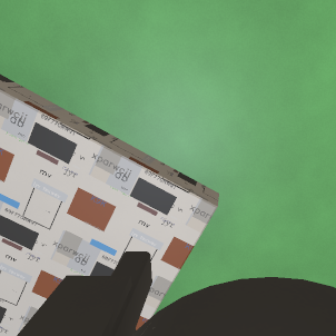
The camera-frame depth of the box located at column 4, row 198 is 19.6 cm.
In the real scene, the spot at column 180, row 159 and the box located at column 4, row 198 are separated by 9.4 cm, point to point.
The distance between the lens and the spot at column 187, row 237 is 18.3 cm.
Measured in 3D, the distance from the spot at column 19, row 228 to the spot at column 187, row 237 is 9.0 cm.
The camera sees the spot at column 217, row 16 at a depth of 18.1 cm.
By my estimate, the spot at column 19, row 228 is 19.9 cm from the camera.
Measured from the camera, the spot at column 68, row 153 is 18.4 cm away.
